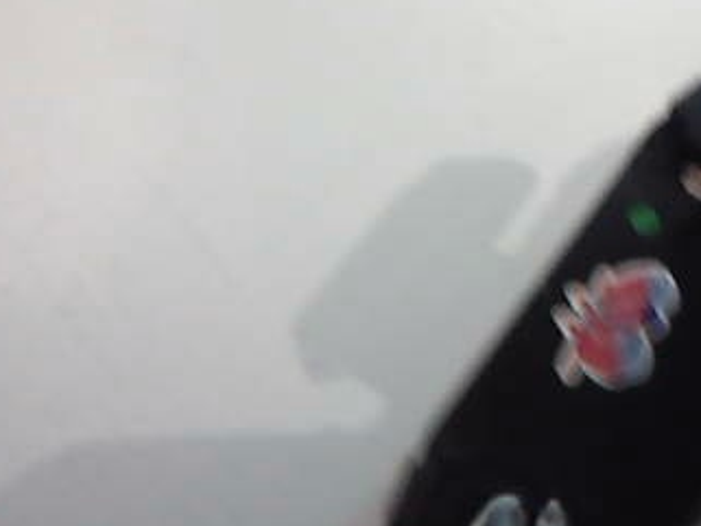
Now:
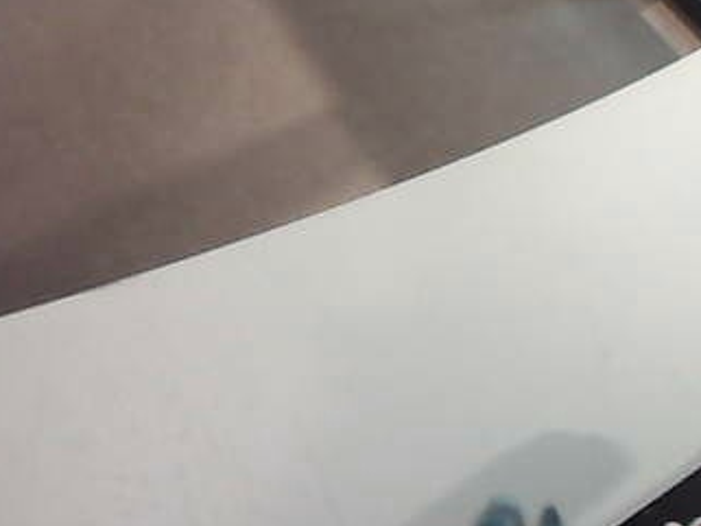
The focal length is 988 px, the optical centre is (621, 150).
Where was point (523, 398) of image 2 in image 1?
[405, 129]
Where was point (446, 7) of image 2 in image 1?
out of view
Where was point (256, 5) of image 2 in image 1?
out of view
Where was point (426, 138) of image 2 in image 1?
out of view
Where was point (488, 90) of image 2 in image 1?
out of view
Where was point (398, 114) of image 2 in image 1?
out of view
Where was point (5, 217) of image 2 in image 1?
out of view
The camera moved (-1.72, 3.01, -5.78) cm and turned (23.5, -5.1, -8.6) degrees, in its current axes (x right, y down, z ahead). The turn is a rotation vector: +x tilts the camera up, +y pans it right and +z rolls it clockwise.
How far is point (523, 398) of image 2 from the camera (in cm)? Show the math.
Same point in image 1: (405, 129)
Lens distortion: small
With the camera's turn undone = (405, 129) rotated by (-23.5, 5.1, 8.6) degrees = (458, 522)
Shift in y = 522 − 398 = 124 px
Pixels from centre = 522 − 150 = 372 px
Depth = (focal length × move down − pixels from centre × move ahead) ÷ shift = (988 × 3.01 − 372 × (-5.78)) ÷ 124 = (2973.88 − (-2150.16)) ÷ 124 = 5124.04 ÷ 124 = 41.3 cm
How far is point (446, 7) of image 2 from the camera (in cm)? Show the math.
Same point in image 1: out of view, so can't triangulate
Depth by eye ≈ 176.0 cm
